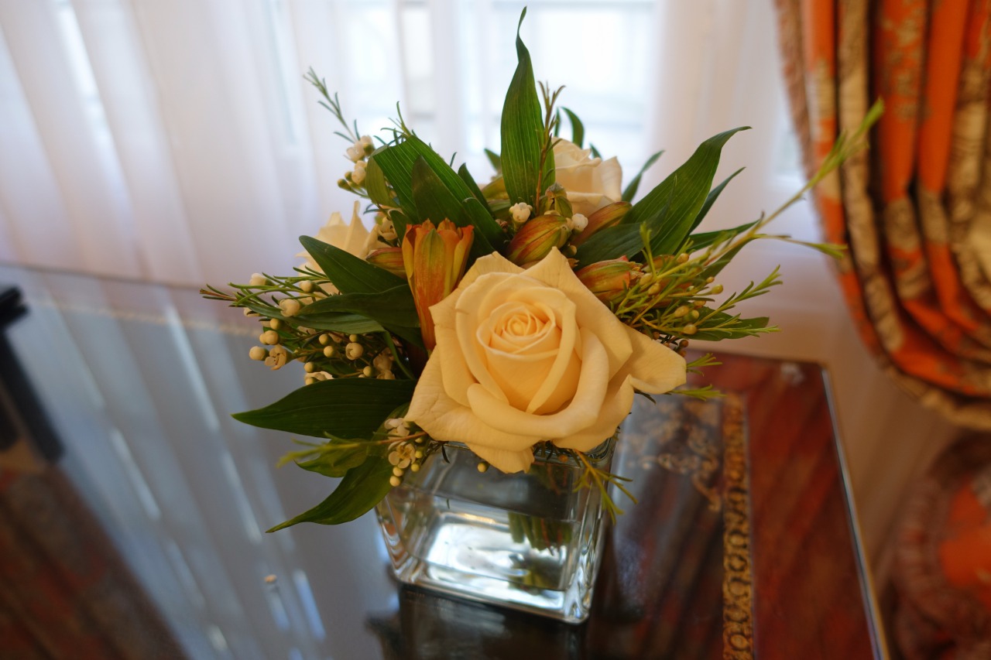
Q1. Which of these two is the bigger thing: the square glass vase, the flower arrangement?
A1. the flower arrangement

Q2. Is the rose petal near (560, 418) more than 0.98 inches wide, edge to edge? (Y/N)
A2. Y

Q3. Let me know the length of the green leaf near (522, 131). Measure in inches. No need to be exact.
A3. 3 inches

Q4. Estimate the cream rose near (533, 363)'s real width, not how big it looks in the image. Measure in inches. No need to be exact.
A4. 4 inches

